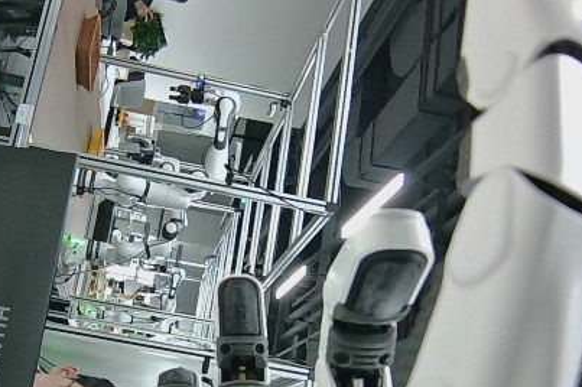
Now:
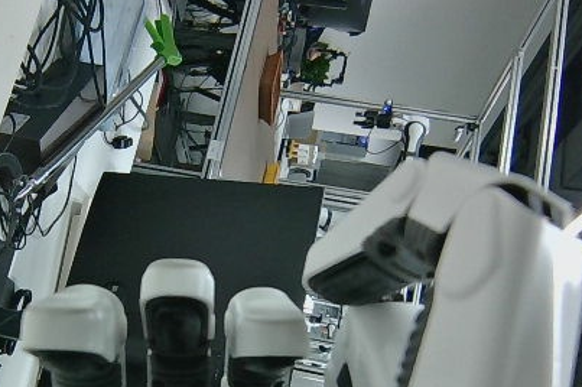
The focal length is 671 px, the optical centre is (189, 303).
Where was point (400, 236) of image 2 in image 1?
moved
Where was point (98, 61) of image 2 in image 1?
out of view
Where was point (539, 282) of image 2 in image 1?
moved
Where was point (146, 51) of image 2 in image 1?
out of view
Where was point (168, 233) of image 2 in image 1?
out of view
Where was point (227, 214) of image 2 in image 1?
out of view
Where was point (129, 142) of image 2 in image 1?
out of view
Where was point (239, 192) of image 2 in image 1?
out of view
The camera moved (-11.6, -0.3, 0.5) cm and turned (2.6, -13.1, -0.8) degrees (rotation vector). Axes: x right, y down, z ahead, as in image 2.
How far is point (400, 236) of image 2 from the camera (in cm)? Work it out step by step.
Same point in image 1: it moved, so can't triangulate
Depth: about 12.5 cm
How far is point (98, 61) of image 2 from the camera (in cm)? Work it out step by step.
Same point in image 1: out of view, so can't triangulate
Depth: about 101.8 cm
